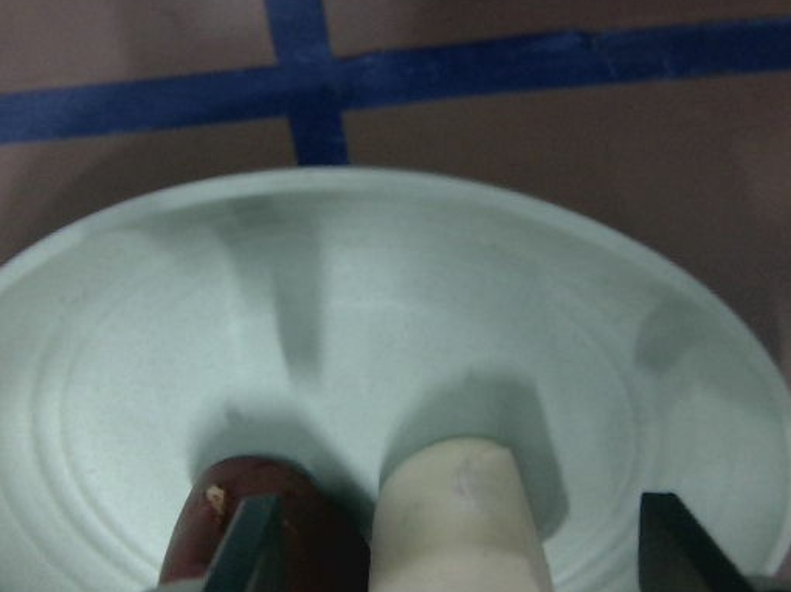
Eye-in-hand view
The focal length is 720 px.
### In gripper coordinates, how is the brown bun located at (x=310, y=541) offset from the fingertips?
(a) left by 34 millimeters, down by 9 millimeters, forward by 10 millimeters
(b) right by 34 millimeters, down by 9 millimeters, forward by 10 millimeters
a

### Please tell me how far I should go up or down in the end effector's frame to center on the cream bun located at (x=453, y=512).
up by 4 millimeters

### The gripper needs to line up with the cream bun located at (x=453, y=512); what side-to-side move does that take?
left by 1 millimeter

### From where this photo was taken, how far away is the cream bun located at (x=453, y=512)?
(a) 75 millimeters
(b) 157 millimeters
b

